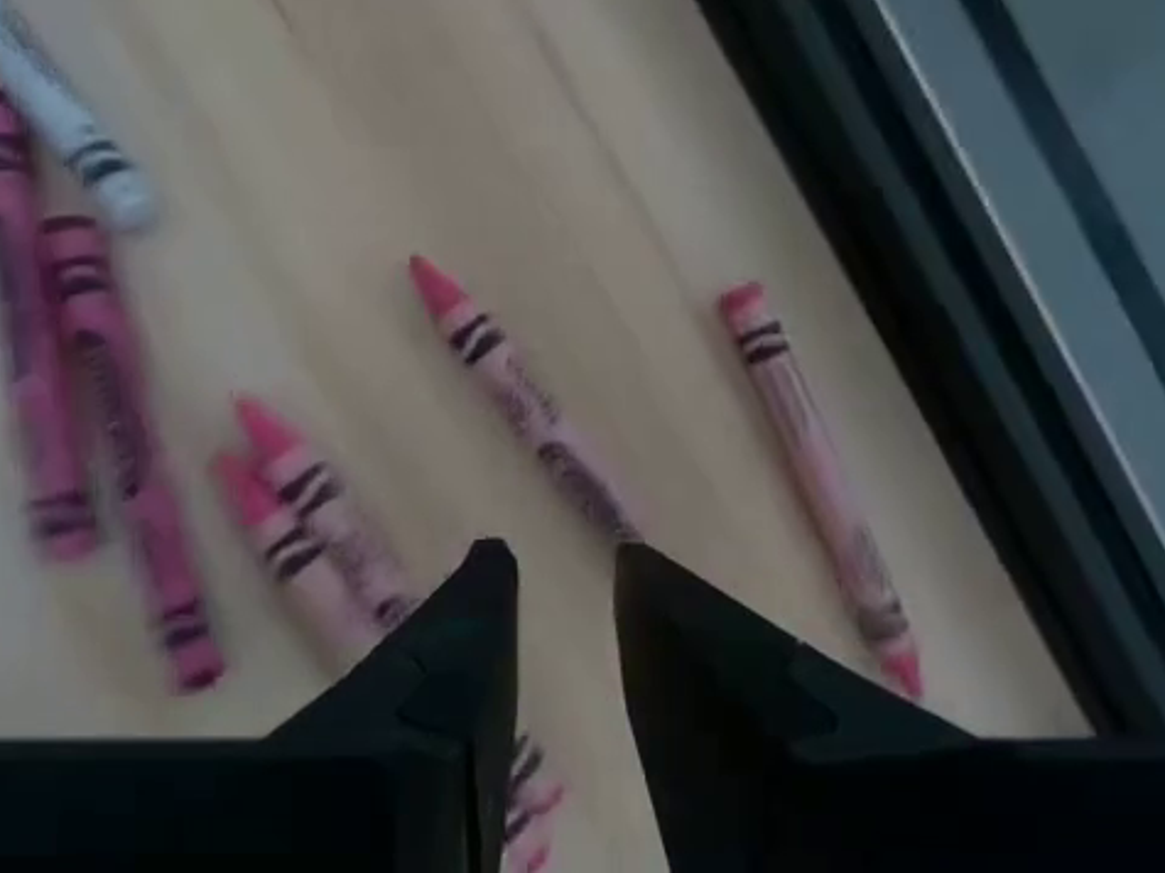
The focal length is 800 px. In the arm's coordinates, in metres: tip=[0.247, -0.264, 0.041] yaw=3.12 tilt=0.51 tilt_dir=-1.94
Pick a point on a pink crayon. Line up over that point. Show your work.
Pink crayon: at (60, 513)
Spot straight below the gripper: (510, 561)
Error right in the picture ≈ -0.078 m
Error up in the picture ≈ 0.008 m
Picture right, in the arm's axes = (cos(yaw), sin(yaw)) = (cos(3.12), sin(3.12)) = (-1.000, 0.022)
Picture up, in the arm's axes = (-sin(yaw), cos(yaw)) = (-0.022, -1.000)
Move = error right × picture right + error up × picture up = -0.078 × (-1.000, 0.022) + 0.008 × (-0.022, -1.000) = (0.078, -0.010) m
Target = tip + move = (0.247, -0.264) + (0.078, -0.010) = (0.325, -0.274) m
Length of the move = √(0.078² + (-0.010)²) = 0.079 m
Lined up before the move (within 0.02 m)? 0.079 ≥ 0.02, so no
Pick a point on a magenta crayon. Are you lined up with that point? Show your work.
Magenta crayon: at (99, 332)
Spot straight below the gripper: (510, 561)
Error right in the picture ≈ -0.073 m
Error up in the picture ≈ 0.038 m
Picture right, in the arm's axes = (cos(yaw), sin(yaw)) = (cos(3.12), sin(3.12)) = (-1.000, 0.022)
Picture up, in the arm's axes = (-sin(yaw), cos(yaw)) = (-0.022, -1.000)
Move = error right × picture right + error up × picture up = -0.073 × (-1.000, 0.022) + 0.038 × (-0.022, -1.000) = (0.072, -0.040) m
Target = tip + move = (0.247, -0.264) + (0.072, -0.040) = (0.319, -0.304) m
Length of the move = √(0.072² + (-0.040)²) = 0.082 m
Lined up (within 0.02 m)? 0.082 ≥ 0.02, so no
